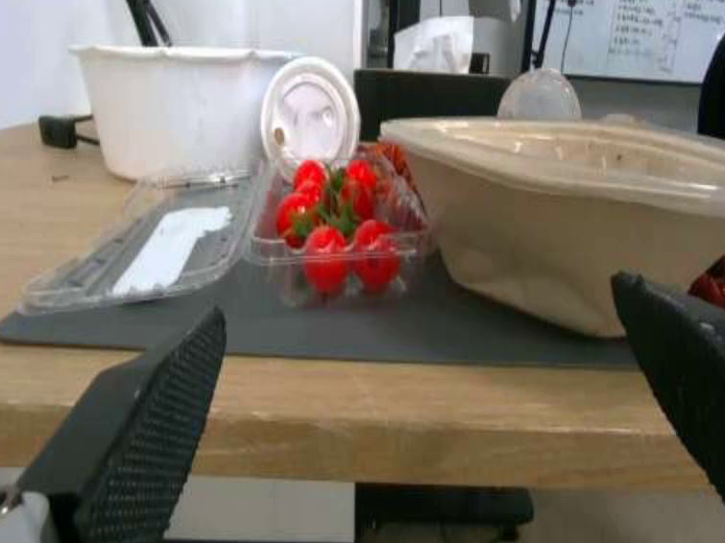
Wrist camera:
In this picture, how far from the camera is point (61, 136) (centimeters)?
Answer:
56.2
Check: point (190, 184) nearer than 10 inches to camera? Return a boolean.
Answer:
false
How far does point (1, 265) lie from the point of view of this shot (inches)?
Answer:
11.1
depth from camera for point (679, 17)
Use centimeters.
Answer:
233.2
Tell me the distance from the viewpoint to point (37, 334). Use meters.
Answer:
0.211
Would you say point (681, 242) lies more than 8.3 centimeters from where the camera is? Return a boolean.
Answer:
true
